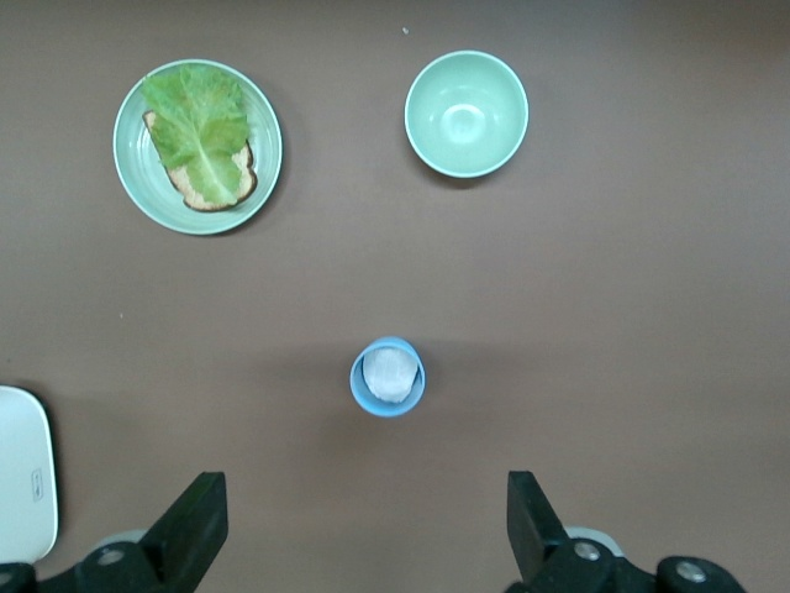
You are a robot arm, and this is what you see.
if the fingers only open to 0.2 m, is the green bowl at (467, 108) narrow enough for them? yes
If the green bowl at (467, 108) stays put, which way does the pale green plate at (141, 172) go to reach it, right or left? right
